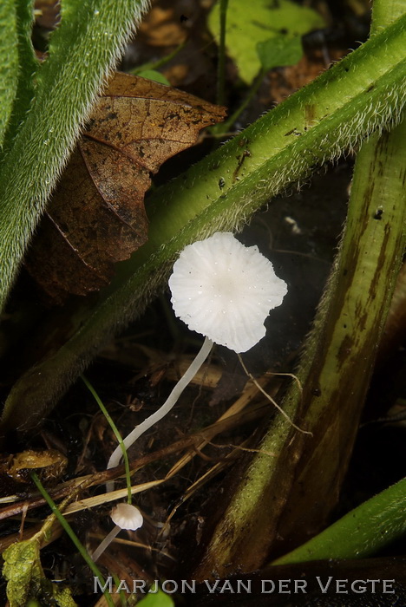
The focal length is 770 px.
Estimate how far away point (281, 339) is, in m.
0.143
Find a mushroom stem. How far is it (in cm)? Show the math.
Pixel: (163, 408)
Opposite edges: (106, 486), (212, 342)
Span in pixels = √((212 - 106)² + (486 - 342)²) = 179 px
True span ≈ 2.7 cm
Depth = focal length · true span / span in pixels = 770 · 2.7 / 179 = 11.6 cm
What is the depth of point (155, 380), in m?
0.139
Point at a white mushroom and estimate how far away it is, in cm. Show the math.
Pixel: (216, 307)
Opposite edges: (110, 489), (251, 246)
Span in pixels = √((251 - 110)² + (489 - 246)²) = 281 px
True span ≈ 3.9 cm
Depth = focal length · true span / span in pixels = 770 · 3.9 / 281 = 10.7 cm
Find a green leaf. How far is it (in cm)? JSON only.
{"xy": [279, 51], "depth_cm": 15.2}
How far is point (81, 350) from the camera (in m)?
0.126
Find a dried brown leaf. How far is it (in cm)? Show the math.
Pixel: (113, 182)
Opposite edges: (49, 295), (168, 87)
Span in pixels = √((168 - 49)² + (295 - 87)²) = 240 px
True span ≈ 3.7 cm
Depth = focal length · true span / span in pixels = 770 · 3.7 / 240 = 11.9 cm
